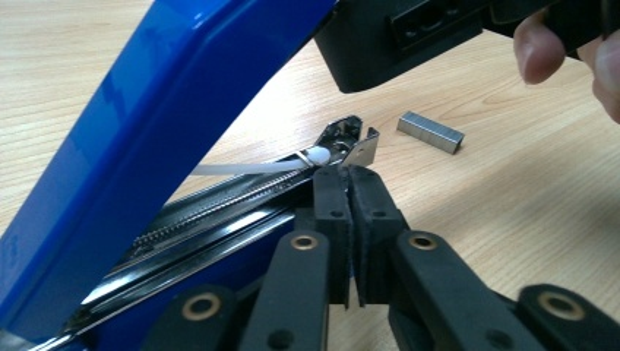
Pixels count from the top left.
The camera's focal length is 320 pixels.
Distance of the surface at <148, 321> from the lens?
7.7 cm.
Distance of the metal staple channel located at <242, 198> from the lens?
8.7 cm.
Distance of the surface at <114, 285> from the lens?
8.2 cm.
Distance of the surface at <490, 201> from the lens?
14.9 cm.
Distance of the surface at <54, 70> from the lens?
22.2 cm.
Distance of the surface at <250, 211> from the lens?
8.8 cm.
